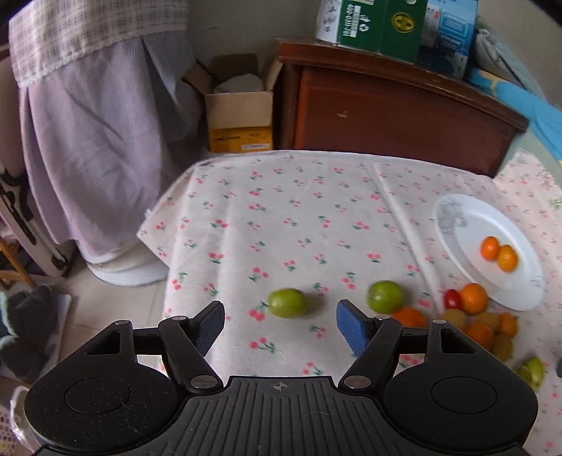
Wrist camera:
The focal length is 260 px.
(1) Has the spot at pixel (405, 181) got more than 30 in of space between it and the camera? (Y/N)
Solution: N
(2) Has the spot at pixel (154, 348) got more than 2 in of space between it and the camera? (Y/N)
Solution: Y
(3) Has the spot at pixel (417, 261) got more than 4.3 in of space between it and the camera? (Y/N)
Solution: Y
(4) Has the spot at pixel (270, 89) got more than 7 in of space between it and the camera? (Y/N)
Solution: Y
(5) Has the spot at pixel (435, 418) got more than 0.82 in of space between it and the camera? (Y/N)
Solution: Y
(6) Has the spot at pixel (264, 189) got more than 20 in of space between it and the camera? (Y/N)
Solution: N
